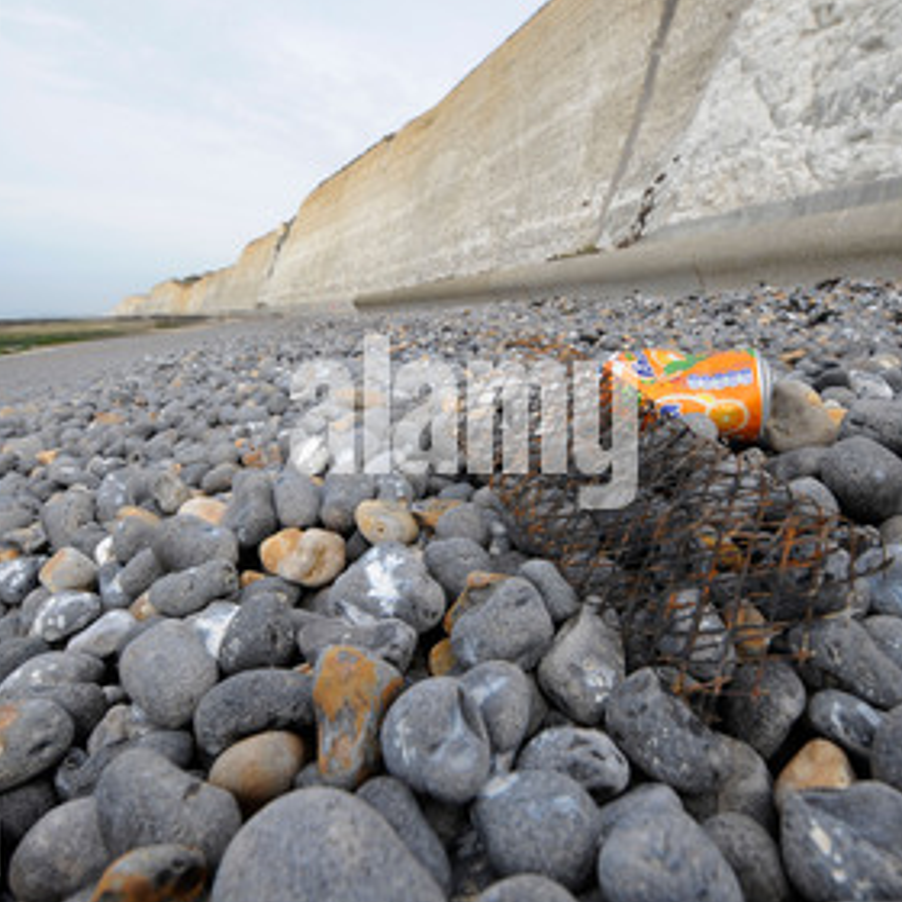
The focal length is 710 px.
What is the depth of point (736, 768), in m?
0.319
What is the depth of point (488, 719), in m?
0.340
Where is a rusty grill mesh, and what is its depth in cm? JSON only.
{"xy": [690, 552], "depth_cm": 39.0}
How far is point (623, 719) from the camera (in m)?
0.331
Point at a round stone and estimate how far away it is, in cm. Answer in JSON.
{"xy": [323, 861], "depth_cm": 27.4}
